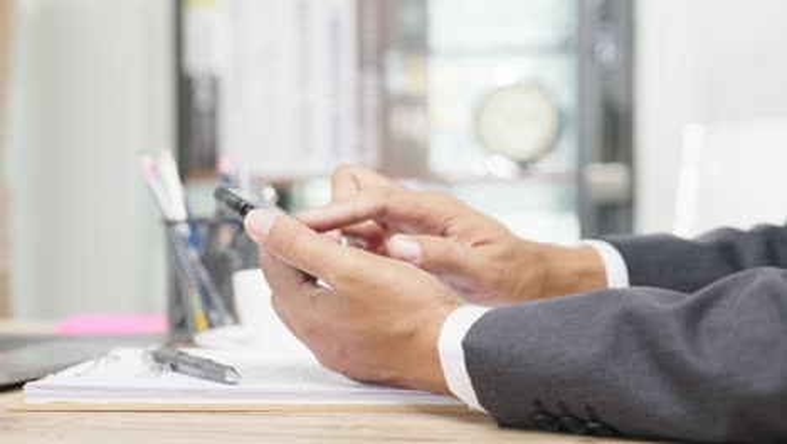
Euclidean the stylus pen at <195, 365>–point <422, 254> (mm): 192
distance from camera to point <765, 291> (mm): 902
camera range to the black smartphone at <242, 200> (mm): 1080
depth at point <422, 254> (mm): 1158
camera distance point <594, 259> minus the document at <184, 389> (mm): 279
